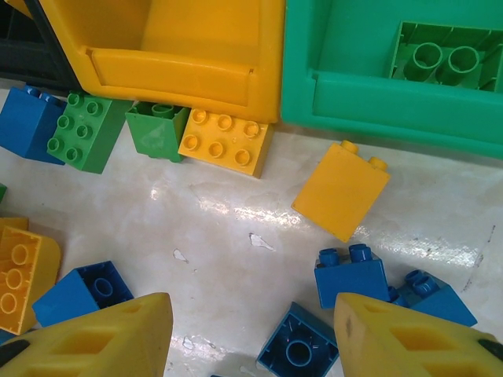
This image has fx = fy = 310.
<question>Suppose something hits the flat yellow brick at (x=224, y=141) on the side opposite the yellow block at (x=342, y=188). Does the flat yellow brick at (x=224, y=141) move right or left in the image?</question>
<answer>Right</answer>
<question>Using pixel coordinates with the origin at the top-left corner, does the blue upside-down brick at (x=297, y=349) have a larger x value than the small green brick at (x=157, y=127)?</question>
<answer>Yes</answer>
<question>If the yellow block at (x=342, y=188) shifted slightly right in the frame, would the horizontal distance between the yellow block at (x=342, y=188) and the flat yellow brick at (x=224, y=141) shrink?</question>
<answer>No</answer>
<question>If this photo were rotated 180 degrees, which would then sit nearer the top edge, the blue upside-down brick at (x=297, y=349) or the small green brick at (x=157, y=127)?</question>
<answer>The blue upside-down brick</answer>
<question>The small green brick at (x=157, y=127) is not as close as the blue upside-down brick at (x=297, y=349) to which side edge of the photo, right or left?</question>
<answer>Right</answer>
